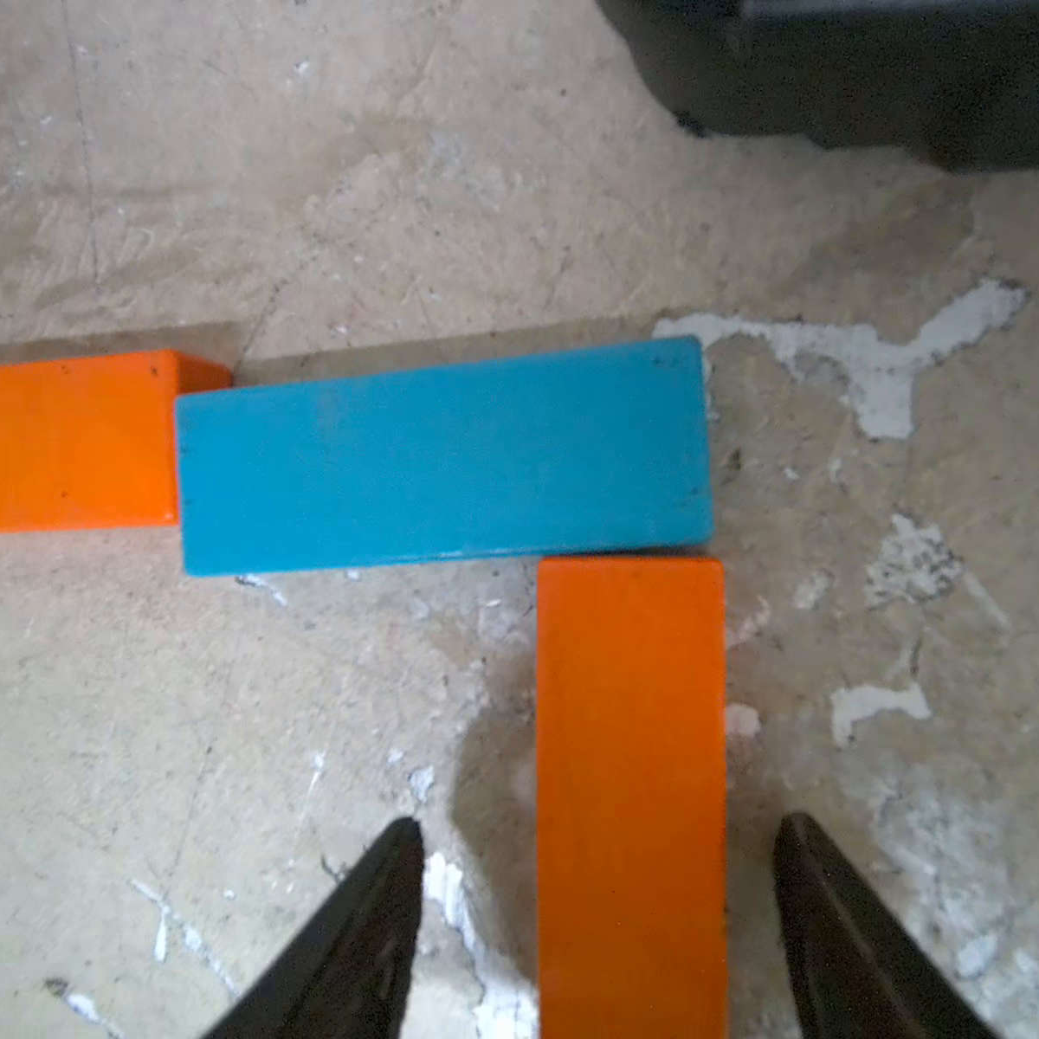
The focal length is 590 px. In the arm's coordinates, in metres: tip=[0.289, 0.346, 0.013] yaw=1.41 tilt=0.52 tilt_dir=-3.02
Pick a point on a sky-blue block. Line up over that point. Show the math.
Sky-blue block: at (551, 452)
Going straight down, the gripper lands at: (599, 851)
Offset right in the picture ≈ -0.007 m
Offset up in the picture ≈ 0.060 m
Picture right, in the arm's axes = (cos(yaw), sin(yaw)) = (cos(1.41), sin(1.41)) = (0.160, 0.987)
Picture up, in the arm's axes = (-sin(yaw), cos(yaw)) = (-0.987, 0.160)
Move = offset right × picture right + offset up × picture up = -0.007 × (0.160, 0.987) + 0.060 × (-0.987, 0.160) = (-0.060, 0.003) m
New position = tip + move = (0.289, 0.346) + (-0.060, 0.003) = (0.229, 0.349) m
Distance to move = √((-0.060)² + 0.003²) = 0.060 m
Lined up already (within 0.02 m)? 0.060 ≥ 0.02, so no
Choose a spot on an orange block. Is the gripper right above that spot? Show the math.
Orange block: at (632, 770)
Going straight down, the gripper lands at: (599, 851)
Offset right in the picture ≈ 0.006 m
Offset up in the picture ≈ 0.015 m
Picture right, in the arm's axes = (cos(yaw), sin(yaw)) = (cos(1.41), sin(1.41)) = (0.160, 0.987)
Picture up, in the arm's axes = (-sin(yaw), cos(yaw)) = (-0.987, 0.160)
Move = offset right × picture right + offset up × picture up = 0.006 × (0.160, 0.987) + 0.015 × (-0.987, 0.160) = (-0.014, 0.008) m
New position = tip + move = (0.289, 0.346) + (-0.014, 0.008) = (0.275, 0.354) m
Distance to move = √((-0.014)² + 0.008²) = 0.016 m
Lined up (within 0.02 m)? 0.016 < 0.02, so yes
